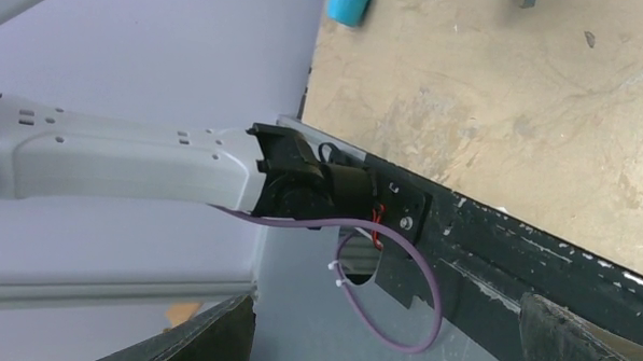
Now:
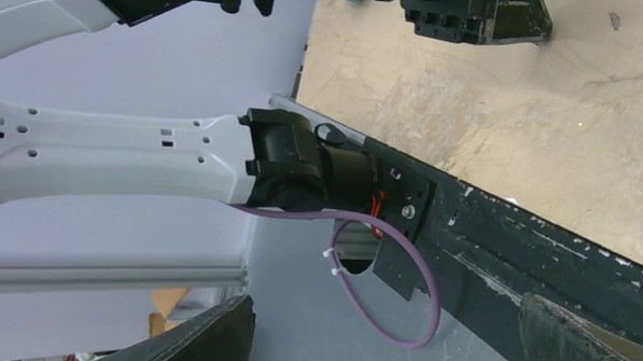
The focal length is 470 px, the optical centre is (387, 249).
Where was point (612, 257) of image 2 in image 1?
[594, 259]
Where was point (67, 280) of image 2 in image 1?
[85, 296]
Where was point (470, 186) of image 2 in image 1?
[463, 197]
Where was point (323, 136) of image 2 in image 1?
[326, 154]
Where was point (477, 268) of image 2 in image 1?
[471, 275]
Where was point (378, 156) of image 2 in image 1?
[378, 171]
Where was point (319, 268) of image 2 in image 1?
[324, 281]
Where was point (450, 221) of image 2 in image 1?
[446, 231]
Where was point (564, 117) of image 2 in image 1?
[548, 130]
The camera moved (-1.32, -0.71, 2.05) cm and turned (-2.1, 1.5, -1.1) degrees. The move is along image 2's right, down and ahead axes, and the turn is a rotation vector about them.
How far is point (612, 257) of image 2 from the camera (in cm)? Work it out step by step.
Same point in image 1: (594, 259)
Lens distortion: small
Without the rotation = (594, 259) rotated by (2.1, -1.5, 1.1) degrees = (579, 246)
Shift in x = 579 - 612 = -33 px
Pixels from centre = 579 - 387 = 192 px
Depth = (focal length * move right - pixels from centre * move ahead) / shift = (470 * (-1.32) - 192 * 2.05) / (-33) = (-620.4 - 393.6) / (-33) = -1014 / (-33) = 30.7 cm
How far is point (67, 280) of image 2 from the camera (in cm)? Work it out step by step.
Same point in image 1: (85, 296)
Lens distortion: small
Without the rotation = (85, 296) rotated by (2.1, -1.5, 1.1) degrees = (67, 273)
Shift in y = 273 - 280 = -7 px, too small to triangulate
Depth by eye: about 63.4 cm
